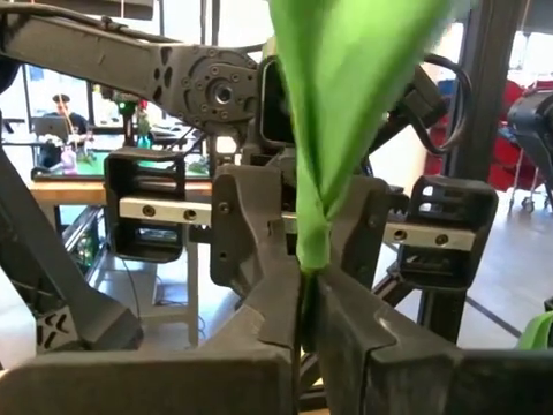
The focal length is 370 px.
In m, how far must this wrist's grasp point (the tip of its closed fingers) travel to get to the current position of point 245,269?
0.058

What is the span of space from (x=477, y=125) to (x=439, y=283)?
0.628 ft

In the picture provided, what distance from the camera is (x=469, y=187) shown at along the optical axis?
0.186 meters

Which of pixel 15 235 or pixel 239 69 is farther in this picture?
pixel 15 235

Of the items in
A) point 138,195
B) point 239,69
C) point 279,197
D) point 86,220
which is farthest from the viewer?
point 86,220

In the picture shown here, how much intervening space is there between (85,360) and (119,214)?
0.161 m

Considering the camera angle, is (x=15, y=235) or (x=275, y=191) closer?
(x=275, y=191)

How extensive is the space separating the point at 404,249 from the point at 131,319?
28.0 centimetres

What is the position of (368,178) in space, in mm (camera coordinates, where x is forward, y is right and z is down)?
(164, 40, -13)

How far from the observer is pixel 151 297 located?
1941 mm

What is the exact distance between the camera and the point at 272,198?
16.1cm

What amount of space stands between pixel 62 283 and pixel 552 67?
5341 millimetres

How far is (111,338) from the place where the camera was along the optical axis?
33.5 cm

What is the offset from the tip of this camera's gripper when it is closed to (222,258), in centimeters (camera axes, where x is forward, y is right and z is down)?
(6.6, -3.4, 0.4)

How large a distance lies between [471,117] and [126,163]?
0.288 meters

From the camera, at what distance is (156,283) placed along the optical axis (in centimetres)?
209.7

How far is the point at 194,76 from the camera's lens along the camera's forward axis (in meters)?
0.249

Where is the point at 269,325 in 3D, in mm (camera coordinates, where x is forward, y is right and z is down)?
(66, -1, 21)

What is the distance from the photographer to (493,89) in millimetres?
320

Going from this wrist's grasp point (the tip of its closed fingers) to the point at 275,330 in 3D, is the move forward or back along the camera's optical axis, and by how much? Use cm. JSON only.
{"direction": "back", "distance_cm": 4.5}

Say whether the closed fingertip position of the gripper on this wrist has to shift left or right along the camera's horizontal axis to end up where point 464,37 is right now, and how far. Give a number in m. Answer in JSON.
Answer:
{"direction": "right", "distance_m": 0.150}

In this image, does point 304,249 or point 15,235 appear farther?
point 15,235

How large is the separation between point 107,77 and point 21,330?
7.045ft

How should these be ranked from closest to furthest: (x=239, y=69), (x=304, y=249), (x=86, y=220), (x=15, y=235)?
(x=304, y=249)
(x=239, y=69)
(x=15, y=235)
(x=86, y=220)

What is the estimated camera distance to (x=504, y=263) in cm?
300.7

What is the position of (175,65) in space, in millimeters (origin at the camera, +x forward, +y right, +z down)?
(252, -68, -96)

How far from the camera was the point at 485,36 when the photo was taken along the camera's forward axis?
30.8cm
